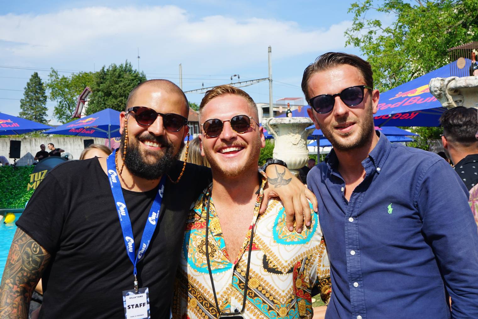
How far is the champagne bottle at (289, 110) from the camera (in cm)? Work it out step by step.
Opposite edges: (288, 102), (289, 117)
Physical span ≈ 35.5 cm
Apparent span = √((289 − 288)² + (117 − 102)²) = 15 px
Focal length ≈ 380 px
Depth = focal length × physical span / apparent span = 380 × 35.5 / 15 = 899.3 cm
